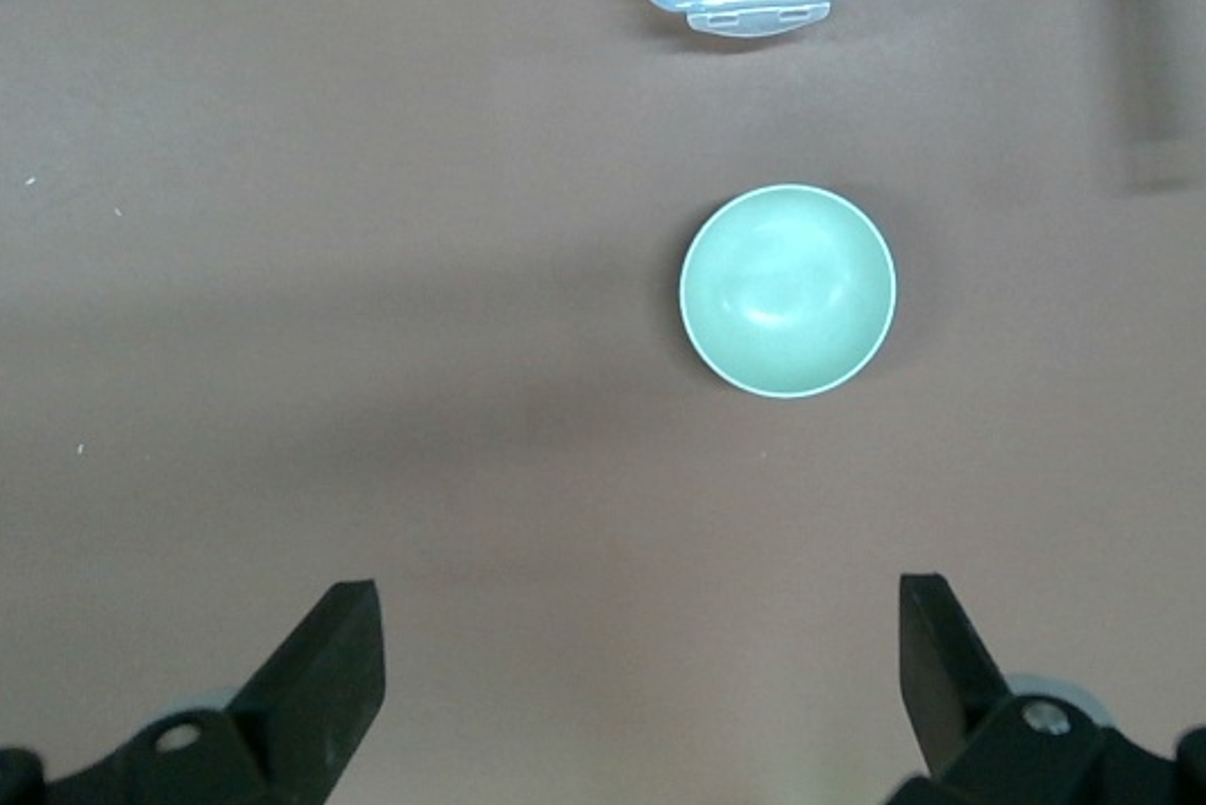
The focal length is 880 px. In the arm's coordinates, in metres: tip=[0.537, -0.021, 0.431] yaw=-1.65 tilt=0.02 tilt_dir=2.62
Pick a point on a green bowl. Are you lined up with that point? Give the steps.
Green bowl: pixel (787, 286)
Going straight down, the gripper lands at: (682, 282)
Error right in the picture ≈ 0.070 m
Error up in the picture ≈ -0.009 m
Picture right, in the arm's axes = (cos(yaw), sin(yaw)) = (cos(-1.65), sin(-1.65)) = (-0.079, -0.997)
Picture up, in the arm's axes = (-sin(yaw), cos(yaw)) = (0.997, -0.079)
Move = error right * picture right + error up * picture up = 0.070 * (-0.079, -0.997) + (-0.009) * (0.997, -0.079) = (-0.015, -0.069) m
New position = tip + move = (0.537, -0.021) + (-0.015, -0.069) = (0.522, -0.090) m
Distance to move = sqrt((-0.015)^2 + (-0.069)^2) = 0.071 m
Lined up (within 0.02 m)? 0.071 >= 0.02, so no
